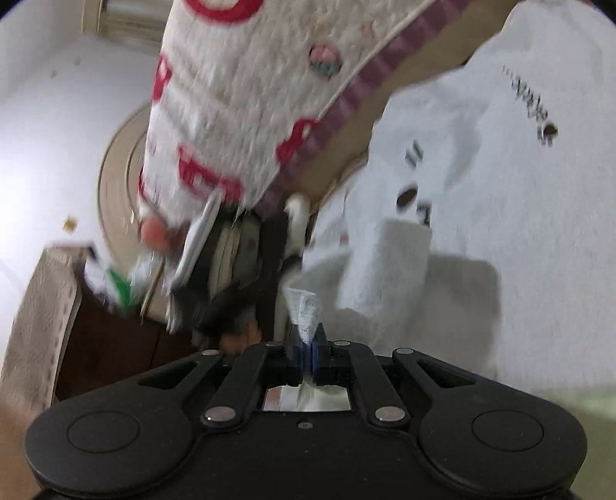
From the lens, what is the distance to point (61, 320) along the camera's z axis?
0.614m

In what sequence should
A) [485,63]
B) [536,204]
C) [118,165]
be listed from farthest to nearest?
1. [118,165]
2. [485,63]
3. [536,204]

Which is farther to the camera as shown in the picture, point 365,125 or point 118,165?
point 118,165

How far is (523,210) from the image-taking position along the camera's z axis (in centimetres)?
19.9

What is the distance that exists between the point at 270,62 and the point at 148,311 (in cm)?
96.5

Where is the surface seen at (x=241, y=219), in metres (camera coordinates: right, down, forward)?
(-0.147, -0.102, 0.650)

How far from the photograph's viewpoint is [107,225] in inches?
50.10

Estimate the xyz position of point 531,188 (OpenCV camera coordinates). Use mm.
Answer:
(206, -68, 195)

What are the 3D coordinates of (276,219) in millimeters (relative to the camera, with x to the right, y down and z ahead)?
(-71, -108, 697)

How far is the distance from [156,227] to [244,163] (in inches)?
13.13

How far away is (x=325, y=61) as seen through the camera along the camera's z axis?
43.2 centimetres

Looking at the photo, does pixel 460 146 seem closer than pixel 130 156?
Yes

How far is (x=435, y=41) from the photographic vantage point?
0.341 m

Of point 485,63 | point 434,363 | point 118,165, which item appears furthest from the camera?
point 118,165

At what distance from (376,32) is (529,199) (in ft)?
1.245

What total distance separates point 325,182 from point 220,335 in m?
0.482

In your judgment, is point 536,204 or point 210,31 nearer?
point 536,204

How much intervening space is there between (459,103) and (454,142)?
77 mm

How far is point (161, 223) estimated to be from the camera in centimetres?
78.8

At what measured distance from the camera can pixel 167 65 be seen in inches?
19.78

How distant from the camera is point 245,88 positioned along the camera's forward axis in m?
0.513

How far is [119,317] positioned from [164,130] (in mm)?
608

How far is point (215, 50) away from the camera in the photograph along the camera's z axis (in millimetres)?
444
